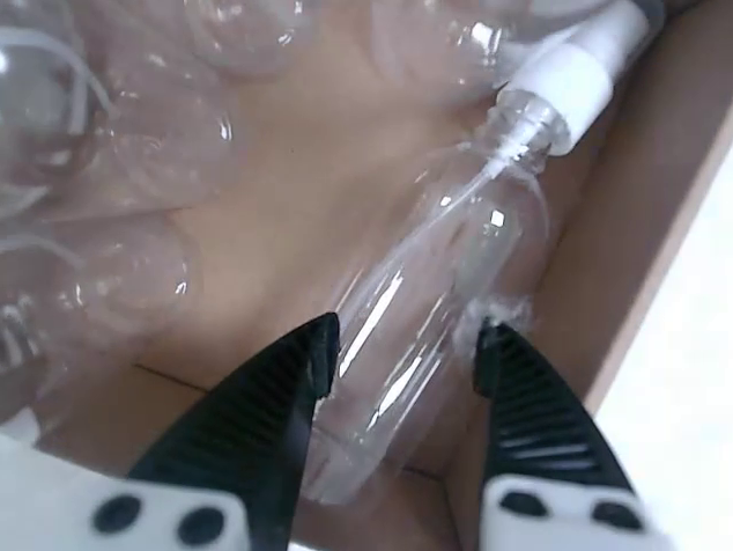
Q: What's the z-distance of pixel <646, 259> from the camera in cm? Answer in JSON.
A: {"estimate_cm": 11.2}
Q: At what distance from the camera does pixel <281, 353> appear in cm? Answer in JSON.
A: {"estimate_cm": 12.0}
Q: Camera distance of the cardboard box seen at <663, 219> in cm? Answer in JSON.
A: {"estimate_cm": 11.3}
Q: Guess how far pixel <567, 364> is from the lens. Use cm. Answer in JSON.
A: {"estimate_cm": 12.8}
